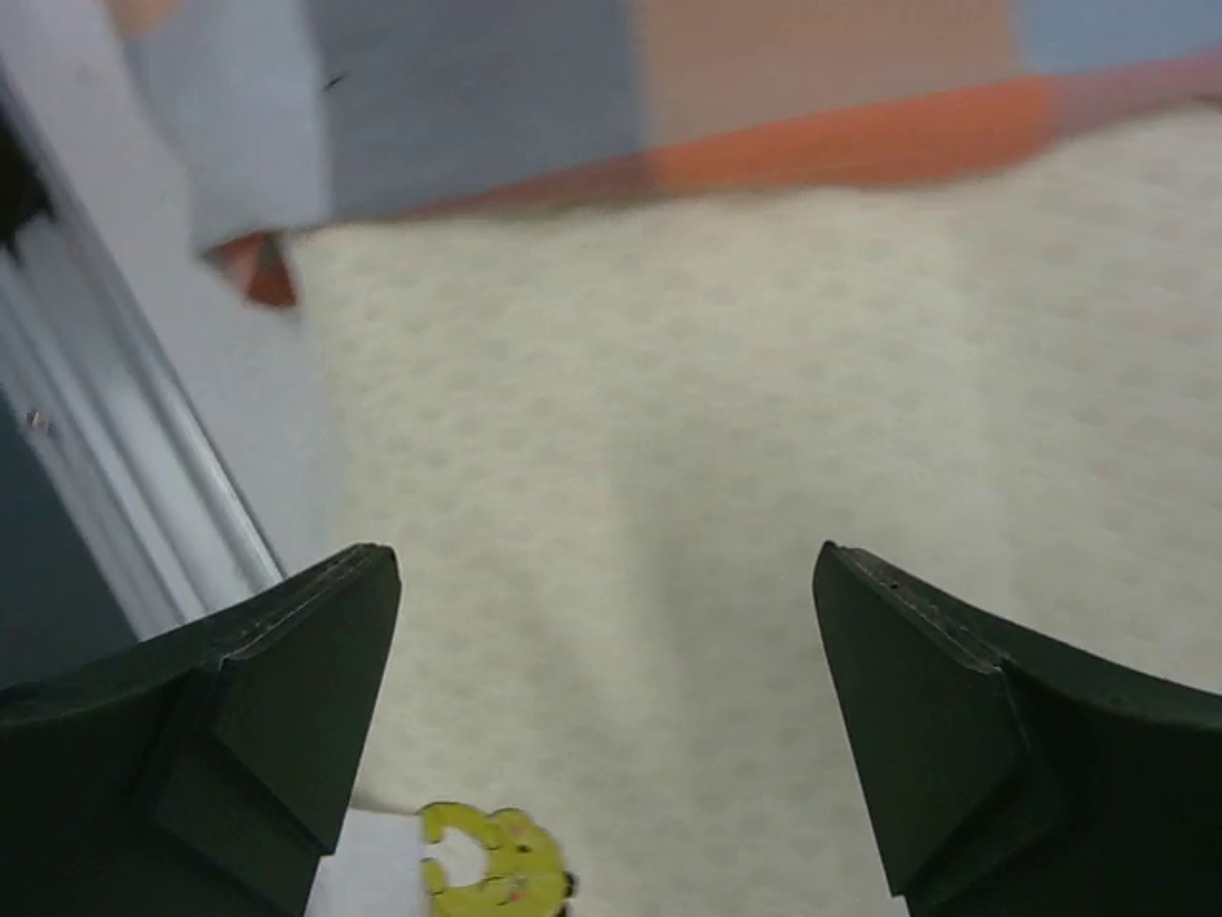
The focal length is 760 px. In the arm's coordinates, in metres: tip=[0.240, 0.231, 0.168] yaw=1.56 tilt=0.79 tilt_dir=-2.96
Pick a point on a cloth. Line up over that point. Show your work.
Cloth: pixel (804, 77)
Going straight down, the gripper lands at: (656, 495)
Offset right in the picture ≈ 0.041 m
Offset up in the picture ≈ 0.119 m
Picture right, in the arm's axes = (cos(yaw), sin(yaw)) = (cos(1.56), sin(1.56)) = (0.011, 1.000)
Picture up, in the arm's axes = (-sin(yaw), cos(yaw)) = (-1.000, 0.011)
Move = offset right · picture right + offset up · picture up = 0.041 · (0.011, 1.000) + 0.119 · (-1.000, 0.011) = (-0.119, 0.042) m
New position = tip + move = (0.240, 0.231) + (-0.119, 0.042) = (0.121, 0.273) m
Distance to move = √((-0.119)² + 0.042²) = 0.126 m
Lined up to begin with (within 0.02 m)? 0.126 ≥ 0.02, so no
